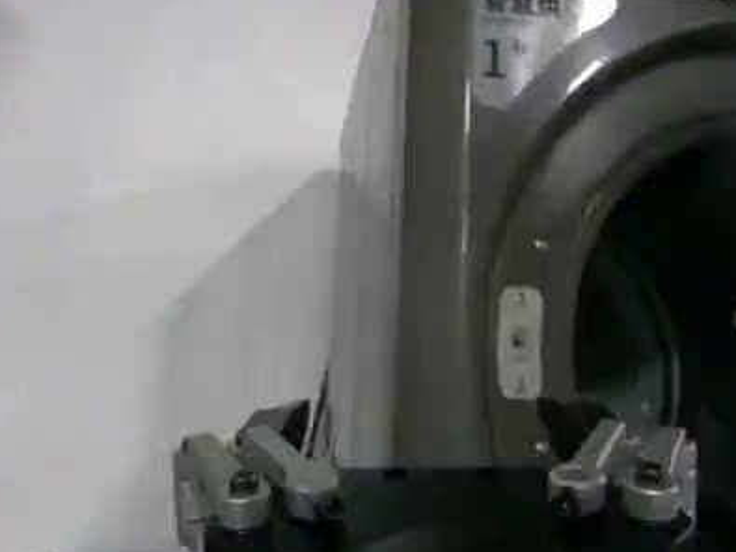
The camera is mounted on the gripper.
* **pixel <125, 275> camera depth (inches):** 45.8
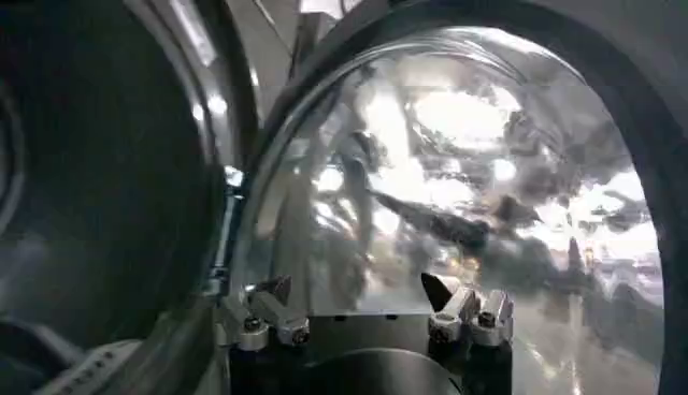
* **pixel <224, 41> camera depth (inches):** 16.7
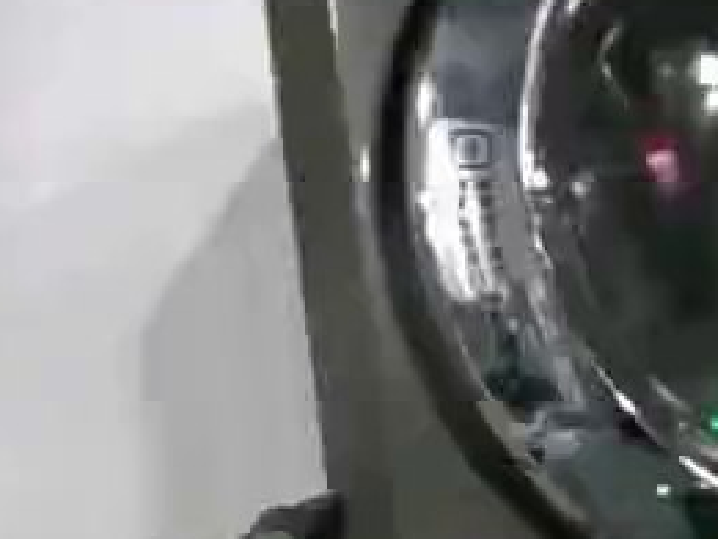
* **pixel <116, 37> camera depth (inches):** 55.3
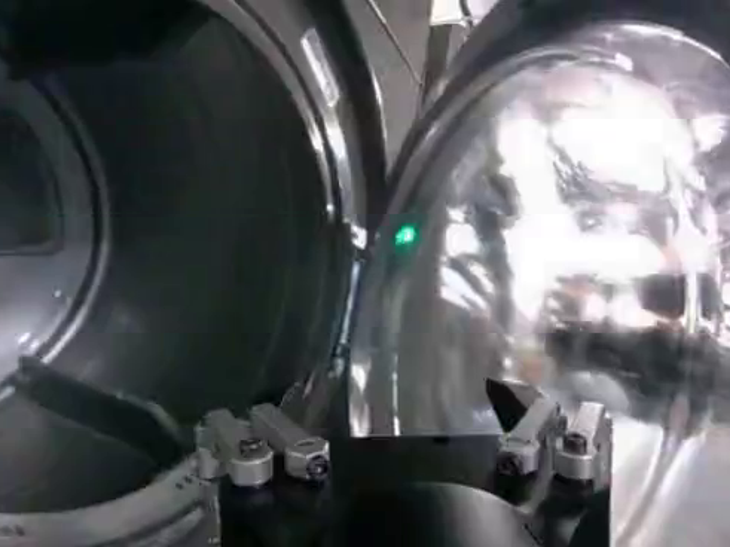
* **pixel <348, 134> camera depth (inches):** 21.8
